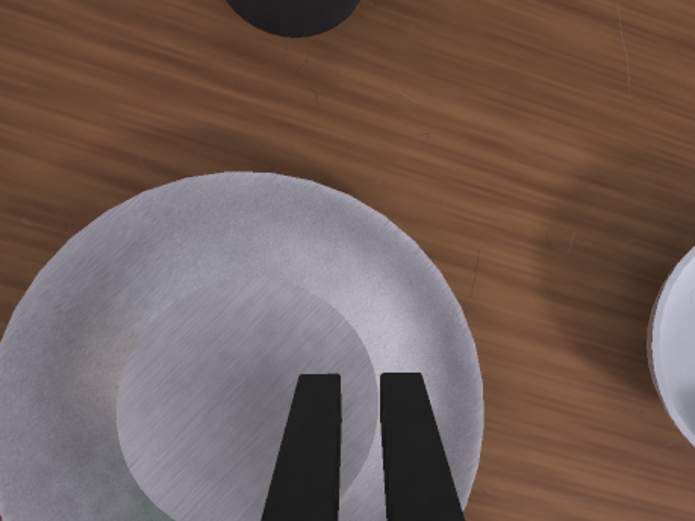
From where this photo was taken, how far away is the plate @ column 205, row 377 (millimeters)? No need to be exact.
211 millimeters.
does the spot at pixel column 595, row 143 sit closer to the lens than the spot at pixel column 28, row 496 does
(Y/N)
N.
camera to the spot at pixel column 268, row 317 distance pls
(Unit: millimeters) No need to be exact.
216 millimeters.
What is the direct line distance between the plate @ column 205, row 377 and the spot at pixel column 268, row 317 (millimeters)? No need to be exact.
33 millimeters.
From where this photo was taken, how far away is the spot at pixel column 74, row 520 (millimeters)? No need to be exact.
192 millimeters.
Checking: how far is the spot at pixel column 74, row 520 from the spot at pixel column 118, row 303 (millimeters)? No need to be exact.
76 millimeters.
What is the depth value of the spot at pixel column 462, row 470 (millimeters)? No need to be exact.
204 millimeters.
